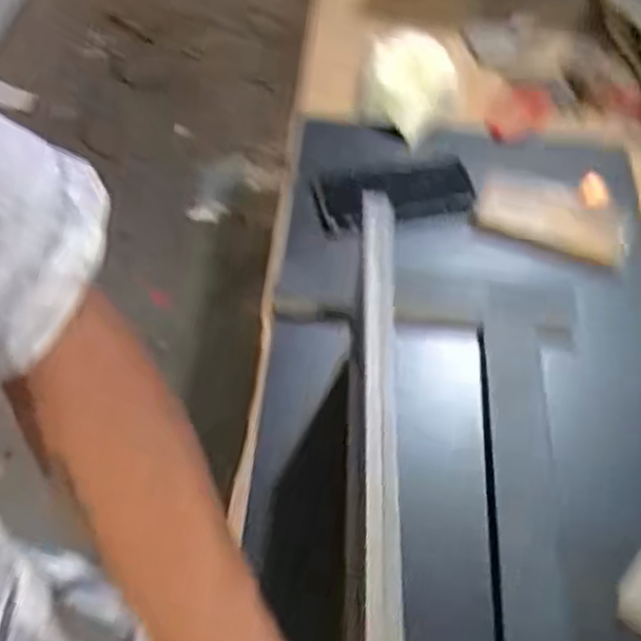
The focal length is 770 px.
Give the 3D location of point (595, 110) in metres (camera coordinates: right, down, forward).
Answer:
(0.315, -0.241, 0.877)

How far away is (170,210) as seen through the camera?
1905 mm

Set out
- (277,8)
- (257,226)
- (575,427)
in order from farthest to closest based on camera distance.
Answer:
1. (277,8)
2. (257,226)
3. (575,427)

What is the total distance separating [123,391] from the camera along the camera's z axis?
1.286 feet

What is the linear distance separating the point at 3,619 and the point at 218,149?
5.726 feet

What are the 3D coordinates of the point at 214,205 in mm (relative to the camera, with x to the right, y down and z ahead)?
(-253, -275, 1843)

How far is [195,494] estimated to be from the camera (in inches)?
15.06

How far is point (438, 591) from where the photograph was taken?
0.893m

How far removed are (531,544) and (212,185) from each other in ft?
4.225

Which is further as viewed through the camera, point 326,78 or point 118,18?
point 118,18

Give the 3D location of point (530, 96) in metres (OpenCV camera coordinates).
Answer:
(0.245, -0.260, 0.889)

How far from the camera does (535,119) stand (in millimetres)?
887

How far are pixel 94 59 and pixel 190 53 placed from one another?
0.271m

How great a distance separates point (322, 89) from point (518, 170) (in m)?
0.265

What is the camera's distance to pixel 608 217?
782 millimetres

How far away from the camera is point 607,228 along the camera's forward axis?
2.532ft

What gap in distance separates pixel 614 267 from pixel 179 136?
1498 millimetres

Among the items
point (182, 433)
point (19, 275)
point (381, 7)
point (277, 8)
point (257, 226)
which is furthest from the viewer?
point (277, 8)

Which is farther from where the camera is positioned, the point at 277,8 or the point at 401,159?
the point at 277,8

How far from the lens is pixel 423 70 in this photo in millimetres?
830

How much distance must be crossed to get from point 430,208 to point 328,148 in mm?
133

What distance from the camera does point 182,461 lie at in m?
0.389

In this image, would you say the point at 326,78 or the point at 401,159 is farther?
the point at 326,78
